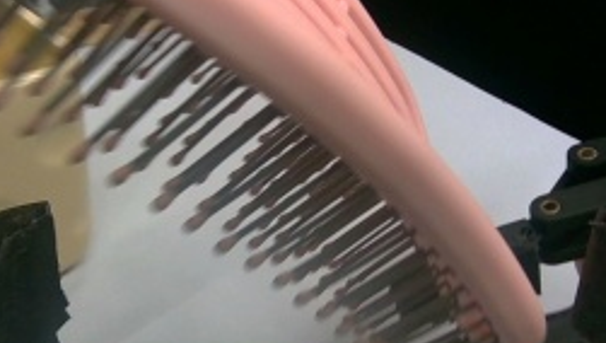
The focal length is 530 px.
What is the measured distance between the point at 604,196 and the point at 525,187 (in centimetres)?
25.7

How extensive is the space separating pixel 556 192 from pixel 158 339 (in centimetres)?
17.4

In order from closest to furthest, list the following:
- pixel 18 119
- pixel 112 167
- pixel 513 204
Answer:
pixel 18 119 → pixel 112 167 → pixel 513 204

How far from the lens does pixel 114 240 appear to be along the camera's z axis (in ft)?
0.89

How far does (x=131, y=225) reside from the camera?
0.28 meters

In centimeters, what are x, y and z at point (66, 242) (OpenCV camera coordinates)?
(-10.7, 3.2, 22.9)

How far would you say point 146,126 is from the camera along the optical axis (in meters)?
0.35

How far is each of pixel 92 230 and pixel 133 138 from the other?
84 mm

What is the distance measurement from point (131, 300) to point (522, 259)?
0.18 metres

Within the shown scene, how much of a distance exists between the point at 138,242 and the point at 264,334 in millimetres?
84

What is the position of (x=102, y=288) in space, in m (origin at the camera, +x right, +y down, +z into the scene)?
(-0.098, 0.057, 0.246)

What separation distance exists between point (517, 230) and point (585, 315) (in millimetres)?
57

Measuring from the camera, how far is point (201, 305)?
0.25 metres

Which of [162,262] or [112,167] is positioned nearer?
[162,262]

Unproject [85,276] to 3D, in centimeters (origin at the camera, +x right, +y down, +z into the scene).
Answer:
(-10.7, 5.2, 24.8)

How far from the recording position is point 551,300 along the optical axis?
0.30 meters

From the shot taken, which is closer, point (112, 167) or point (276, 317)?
point (276, 317)

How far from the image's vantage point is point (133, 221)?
0.28 m

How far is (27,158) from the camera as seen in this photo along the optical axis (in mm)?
188

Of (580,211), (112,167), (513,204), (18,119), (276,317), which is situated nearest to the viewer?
(580,211)

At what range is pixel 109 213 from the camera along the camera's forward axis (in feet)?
0.93

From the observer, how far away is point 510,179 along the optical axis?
1.287ft
